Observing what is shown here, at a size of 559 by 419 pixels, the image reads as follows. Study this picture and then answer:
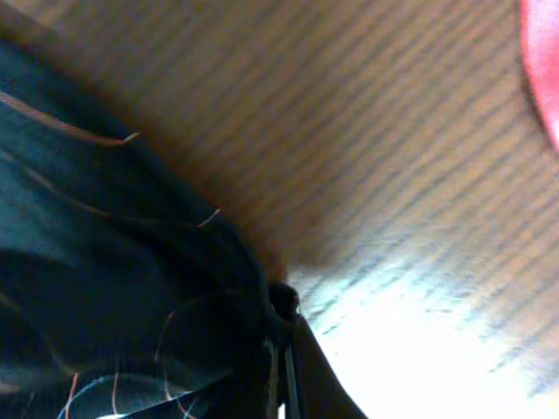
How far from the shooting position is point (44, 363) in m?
0.100

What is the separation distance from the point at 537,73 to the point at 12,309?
14.3cm

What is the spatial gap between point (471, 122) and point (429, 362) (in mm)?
66

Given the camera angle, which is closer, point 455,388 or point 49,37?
point 49,37

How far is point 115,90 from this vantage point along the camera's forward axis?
0.090m

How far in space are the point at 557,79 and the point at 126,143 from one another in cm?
10.4

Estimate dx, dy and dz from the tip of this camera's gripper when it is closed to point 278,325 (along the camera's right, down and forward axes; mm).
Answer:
(0, -7, -6)

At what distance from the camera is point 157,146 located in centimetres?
9.3

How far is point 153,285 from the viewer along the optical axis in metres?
0.098

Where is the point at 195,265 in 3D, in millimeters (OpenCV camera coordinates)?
(-22, 15, 98)

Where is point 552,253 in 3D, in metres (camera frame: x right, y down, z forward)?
(0.073, 0.012, 0.101)

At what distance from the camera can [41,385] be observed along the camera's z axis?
101 millimetres

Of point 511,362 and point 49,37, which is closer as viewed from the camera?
point 49,37

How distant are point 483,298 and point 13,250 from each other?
0.409 feet

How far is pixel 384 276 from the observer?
0.101 meters

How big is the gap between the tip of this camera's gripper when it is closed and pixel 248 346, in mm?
11

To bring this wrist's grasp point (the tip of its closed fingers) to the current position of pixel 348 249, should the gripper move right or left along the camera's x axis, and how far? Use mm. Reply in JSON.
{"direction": "right", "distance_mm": 19}

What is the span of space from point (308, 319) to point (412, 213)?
0.040 m

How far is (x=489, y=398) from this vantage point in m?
0.110

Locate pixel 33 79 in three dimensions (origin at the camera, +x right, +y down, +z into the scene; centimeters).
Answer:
(-5.7, -3.0, 8.7)

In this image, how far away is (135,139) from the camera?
0.092 m

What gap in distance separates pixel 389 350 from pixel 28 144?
0.354 ft

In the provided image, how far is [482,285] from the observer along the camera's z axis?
102 mm
